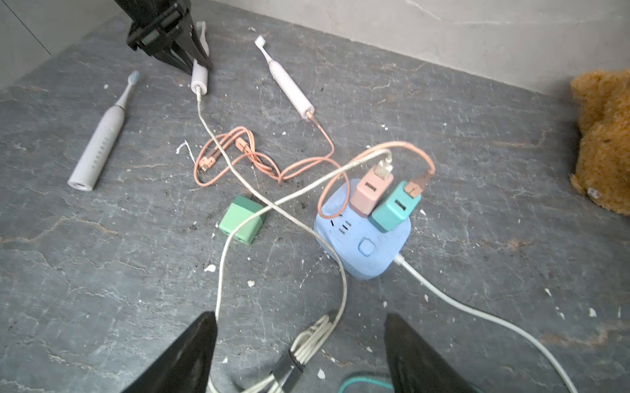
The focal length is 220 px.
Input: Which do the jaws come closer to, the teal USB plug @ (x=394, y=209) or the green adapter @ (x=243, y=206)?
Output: teal USB plug
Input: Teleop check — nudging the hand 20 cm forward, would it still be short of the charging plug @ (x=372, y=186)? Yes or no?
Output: No.
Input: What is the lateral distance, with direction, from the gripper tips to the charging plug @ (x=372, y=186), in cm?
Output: right by 7.0
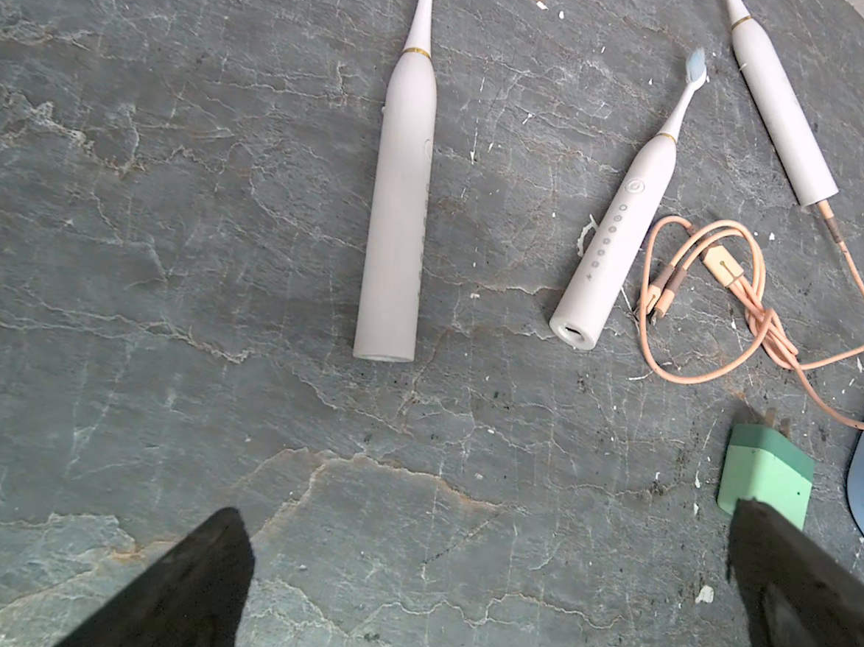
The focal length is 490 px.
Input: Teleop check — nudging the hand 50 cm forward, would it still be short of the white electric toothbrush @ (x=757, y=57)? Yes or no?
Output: No.
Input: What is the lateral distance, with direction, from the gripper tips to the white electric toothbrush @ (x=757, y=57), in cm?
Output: right by 19.3
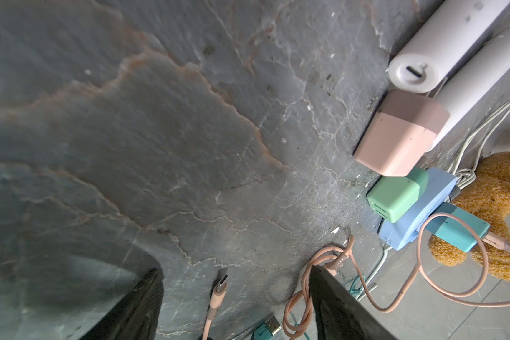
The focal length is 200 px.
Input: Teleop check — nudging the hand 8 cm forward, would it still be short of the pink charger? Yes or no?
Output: No.
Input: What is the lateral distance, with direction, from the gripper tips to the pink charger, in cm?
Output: right by 9.8
